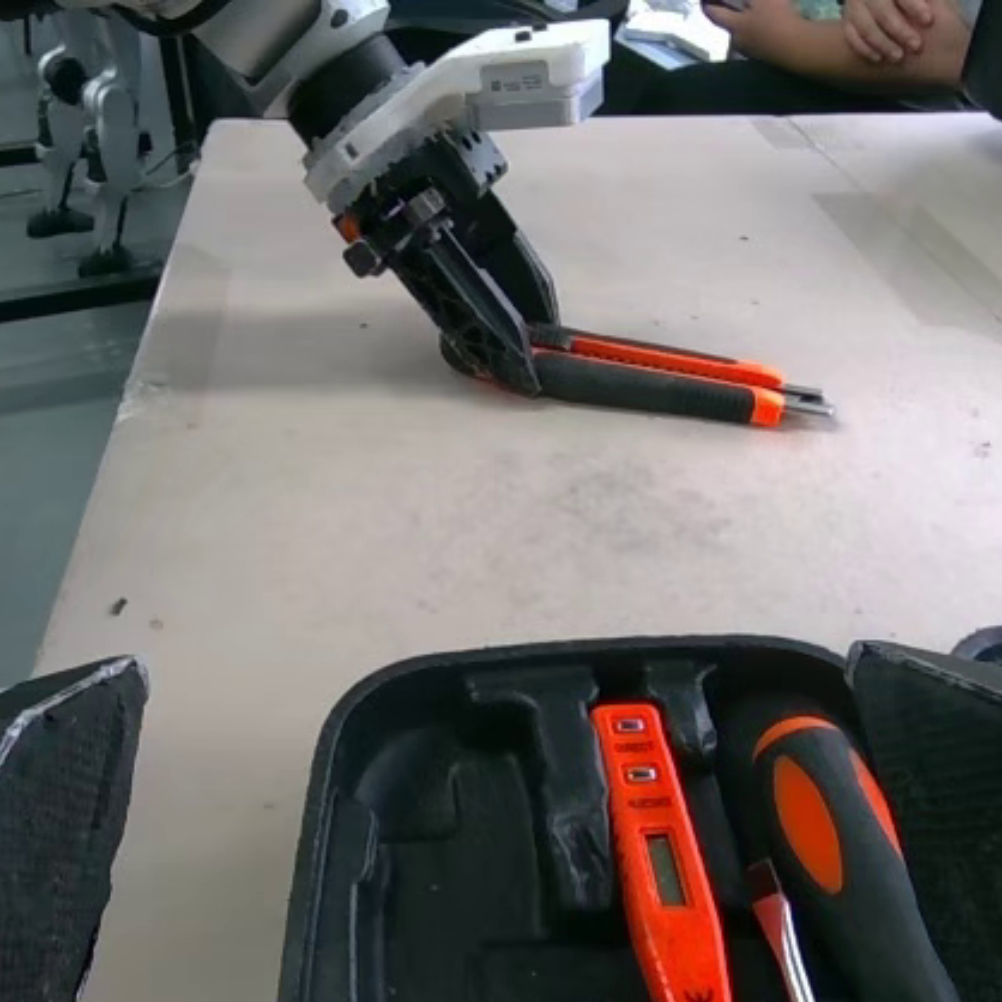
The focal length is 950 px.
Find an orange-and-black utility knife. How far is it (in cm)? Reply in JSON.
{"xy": [578, 365], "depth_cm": 34.7}
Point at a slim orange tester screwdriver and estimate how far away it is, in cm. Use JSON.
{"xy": [669, 904], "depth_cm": 18.9}
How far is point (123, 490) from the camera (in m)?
0.330
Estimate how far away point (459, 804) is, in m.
0.219
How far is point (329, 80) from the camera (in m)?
0.333
